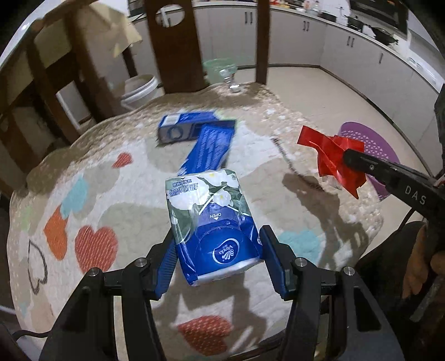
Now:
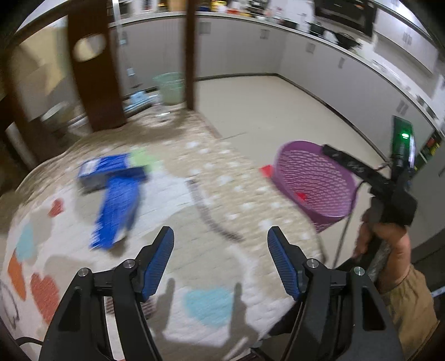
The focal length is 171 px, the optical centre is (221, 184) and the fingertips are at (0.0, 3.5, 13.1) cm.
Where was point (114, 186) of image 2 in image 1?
[207, 132]
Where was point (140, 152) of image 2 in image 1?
[220, 113]
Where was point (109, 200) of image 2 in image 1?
[202, 144]
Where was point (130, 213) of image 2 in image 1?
[223, 158]
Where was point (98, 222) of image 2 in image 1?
[185, 166]
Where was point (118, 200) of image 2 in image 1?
[213, 144]
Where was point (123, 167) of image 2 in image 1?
[214, 119]
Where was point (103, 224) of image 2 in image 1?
[193, 166]
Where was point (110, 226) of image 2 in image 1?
[204, 168]
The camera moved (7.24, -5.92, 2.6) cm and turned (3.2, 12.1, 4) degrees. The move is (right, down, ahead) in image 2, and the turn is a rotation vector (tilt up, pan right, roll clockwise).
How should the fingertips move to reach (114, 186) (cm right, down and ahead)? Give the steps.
In image 1: (207, 132)
Lens distortion: too large to triangulate
Estimated depth ≈ 19.9 cm
Right of the camera ≈ -14.4 cm
Down from the camera ≈ 0.2 cm
From the fingertips = (right, down, depth) - fingertips = (-14.4, 0.2, 19.9) - (0.0, 3.5, 13.1) = (-14.4, -3.3, 6.8) cm
Between the fingers? no
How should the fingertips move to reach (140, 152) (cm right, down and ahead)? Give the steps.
In image 1: (220, 113)
Lens distortion: too large to triangulate
Estimated depth ≈ 29.5 cm
Right of the camera ≈ -15.4 cm
Down from the camera ≈ -6.1 cm
From the fingertips = (right, down, depth) - fingertips = (-15.4, -6.1, 29.5) - (0.0, 3.5, 13.1) = (-15.4, -9.6, 16.4) cm
Between the fingers? no
